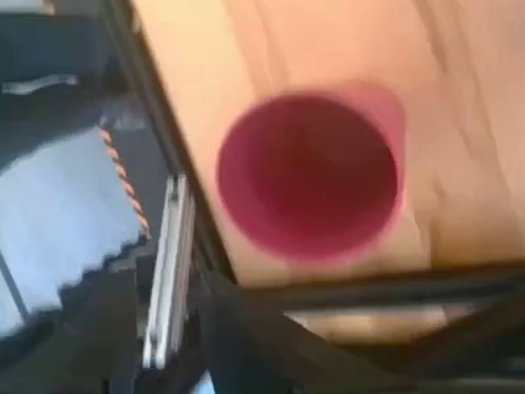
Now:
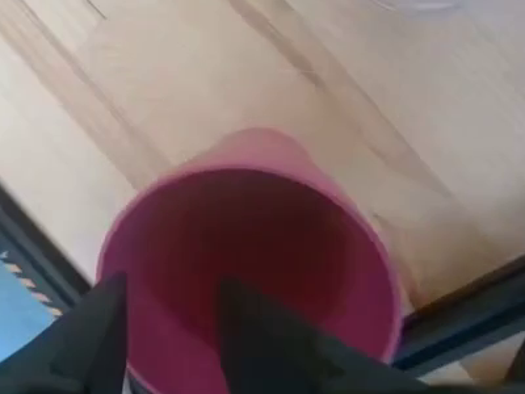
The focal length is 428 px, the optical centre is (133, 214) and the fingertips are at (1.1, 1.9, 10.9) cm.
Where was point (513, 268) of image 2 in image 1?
[523, 261]
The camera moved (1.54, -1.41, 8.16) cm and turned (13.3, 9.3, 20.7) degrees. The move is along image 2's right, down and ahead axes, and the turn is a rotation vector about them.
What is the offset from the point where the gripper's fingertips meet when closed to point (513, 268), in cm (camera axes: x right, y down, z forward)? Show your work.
In image 1: (523, 261)
Lens distortion: small
Without the rotation = (523, 261) rotated by (-13.3, -9.3, -20.7) degrees = (426, 234)
Disparity in x = 426 − 513 = -87 px
Pixels from centre = 426 − 133 = 293 px
Depth = (focal length × move right − pixels from centre × move ahead) / disparity = (428 × 1.54 − 293 × 8.16) / (-87) = (659.12 − 2390.88) / (-87) = -1731.76 / (-87) = 19.9 cm
Right of the camera ≈ 17.9 cm
Down from the camera ≈ 2.6 cm
From the fingertips = (right, down, depth) − fingertips = (17.9, 2.6, 19.9) − (1.1, 1.9, 10.9) = (16.8, 0.7, 9.0) cm
If I closed now, would that point be between the fingertips? no
